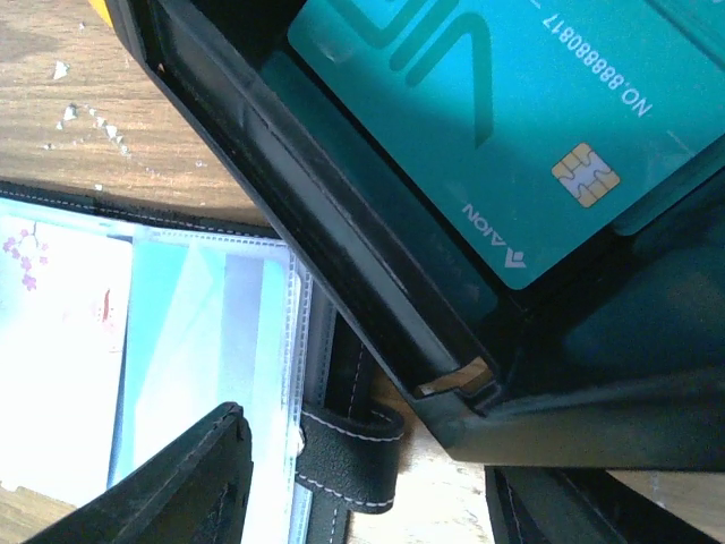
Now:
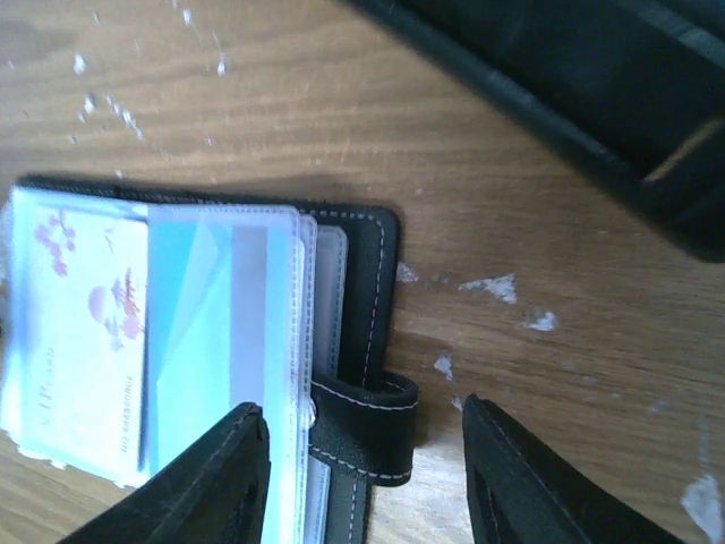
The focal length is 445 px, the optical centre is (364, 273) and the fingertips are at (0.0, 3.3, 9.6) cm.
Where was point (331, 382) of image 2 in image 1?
[319, 412]
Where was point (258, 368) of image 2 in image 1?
[247, 394]
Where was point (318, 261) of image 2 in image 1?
[314, 295]
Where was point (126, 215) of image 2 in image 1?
[108, 234]
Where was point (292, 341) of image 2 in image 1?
[284, 372]
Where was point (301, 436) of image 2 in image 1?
[288, 464]
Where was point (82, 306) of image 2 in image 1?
[52, 322]
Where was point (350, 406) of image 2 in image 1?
[339, 436]
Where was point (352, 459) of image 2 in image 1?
[339, 487]
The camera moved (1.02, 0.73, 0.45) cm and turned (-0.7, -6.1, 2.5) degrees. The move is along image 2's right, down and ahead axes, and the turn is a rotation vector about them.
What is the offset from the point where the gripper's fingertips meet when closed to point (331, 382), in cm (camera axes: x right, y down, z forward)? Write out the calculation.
In image 1: (319, 412)
Lens distortion: small
Without the rotation = (319, 412) rotated by (0.7, 6.1, -2.5) degrees = (373, 406)
Shift in x = 373 − 331 = 42 px
Pixels from centre = 373 − 364 = 9 px
Depth = (focal length × move right − pixels from centre × move ahead) ÷ shift = (445 × 1.02 − 9 × 0.45) ÷ 42 = (453.9 − 4.05) ÷ 42 = 449.85 ÷ 42 = 10.7 cm
Right of the camera = (x − centre x) × depth ÷ focal length = (331 − 364) × 10.7 ÷ 445 = -0.8 cm
Down from the camera = (y − centre y) × depth ÷ focal length = (382 − 273) × 10.7 ÷ 445 = 2.6 cm
Offset = (right, down, depth) − fingertips = (-0.8, 2.6, 10.7) − (0.0, 3.3, 9.6) = (-0.8, -0.7, 1.1) cm
Between the fingers? maybe
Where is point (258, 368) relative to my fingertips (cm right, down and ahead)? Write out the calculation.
In image 1: (247, 394)
Lens distortion: small
Without the rotation = (247, 394) rotated by (0.7, 6.1, -2.5) degrees = (302, 390)
Shift in x = 302 − 258 = 44 px
Pixels from centre = 302 − 364 = -62 px
Depth = (focal length × move right − pixels from centre × move ahead) ÷ shift = (445 × 1.02 − (-62) × 0.45) ÷ 44 = (453.9 − (-27.9)) ÷ 44 = 481.8 ÷ 44 = 11.0 cm
Right of the camera = (x − centre x) × depth ÷ focal length = (258 − 364) × 11.0 ÷ 445 = -2.6 cm
Down from the camera = (y − centre y) × depth ÷ focal length = (368 − 273) × 11.0 ÷ 445 = 2.3 cm
Offset = (right, down, depth) − fingertips = (-2.6, 2.3, 11.0) − (0.0, 3.3, 9.6) = (-2.6, -1.0, 1.4) cm
Between the fingers? no
